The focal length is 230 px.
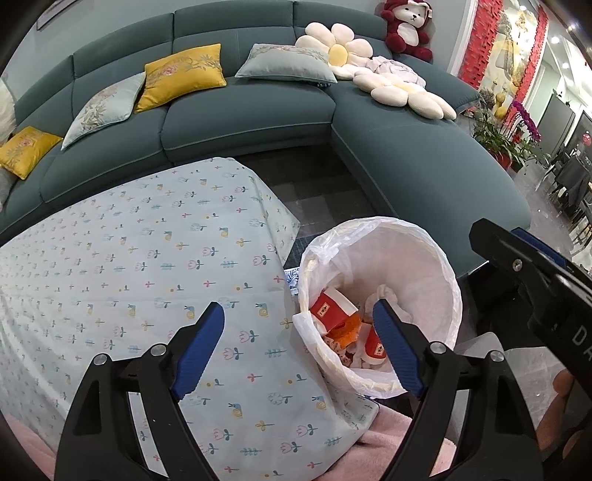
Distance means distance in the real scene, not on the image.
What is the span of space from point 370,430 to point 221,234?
0.406 meters

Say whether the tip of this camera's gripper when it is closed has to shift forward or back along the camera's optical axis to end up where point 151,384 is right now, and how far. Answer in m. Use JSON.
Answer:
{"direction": "back", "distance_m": 0.077}

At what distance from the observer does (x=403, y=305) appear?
39.5cm

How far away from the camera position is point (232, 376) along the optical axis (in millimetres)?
226

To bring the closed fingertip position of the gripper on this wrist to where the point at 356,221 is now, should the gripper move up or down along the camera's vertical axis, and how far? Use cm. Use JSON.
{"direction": "up", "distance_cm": 6.5}

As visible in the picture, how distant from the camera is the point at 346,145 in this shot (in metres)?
0.765

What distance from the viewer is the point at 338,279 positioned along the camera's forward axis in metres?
0.431

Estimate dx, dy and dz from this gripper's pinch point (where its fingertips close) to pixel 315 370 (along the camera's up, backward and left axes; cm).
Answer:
(-11.9, -10.7, -2.2)

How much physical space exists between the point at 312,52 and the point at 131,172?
3.186ft

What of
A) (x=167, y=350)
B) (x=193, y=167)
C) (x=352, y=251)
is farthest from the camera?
(x=193, y=167)

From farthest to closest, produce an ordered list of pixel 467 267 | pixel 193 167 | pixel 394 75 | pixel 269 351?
pixel 394 75 > pixel 467 267 > pixel 193 167 > pixel 269 351

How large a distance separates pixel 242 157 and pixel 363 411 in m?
1.188

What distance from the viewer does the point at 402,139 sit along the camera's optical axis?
624 millimetres

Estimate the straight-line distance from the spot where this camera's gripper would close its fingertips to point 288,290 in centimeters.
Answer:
17.0

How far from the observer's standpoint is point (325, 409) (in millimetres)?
210

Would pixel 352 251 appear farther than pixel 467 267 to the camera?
No

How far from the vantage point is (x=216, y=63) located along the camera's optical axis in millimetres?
782

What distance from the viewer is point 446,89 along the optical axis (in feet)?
3.022

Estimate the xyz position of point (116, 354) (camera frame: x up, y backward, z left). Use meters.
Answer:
(-0.158, -0.212, 0.250)

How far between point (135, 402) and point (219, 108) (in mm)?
876

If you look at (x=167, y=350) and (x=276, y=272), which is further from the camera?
(x=276, y=272)

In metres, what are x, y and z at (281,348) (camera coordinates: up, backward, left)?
(-0.129, -0.251, 0.018)

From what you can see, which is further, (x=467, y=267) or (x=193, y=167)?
(x=467, y=267)

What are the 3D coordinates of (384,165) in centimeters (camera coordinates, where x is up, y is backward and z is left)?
(22.2, -61.6, -26.0)

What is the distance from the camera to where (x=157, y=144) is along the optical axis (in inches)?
26.64

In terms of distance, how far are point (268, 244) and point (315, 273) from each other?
8.4cm

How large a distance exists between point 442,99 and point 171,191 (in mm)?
1145
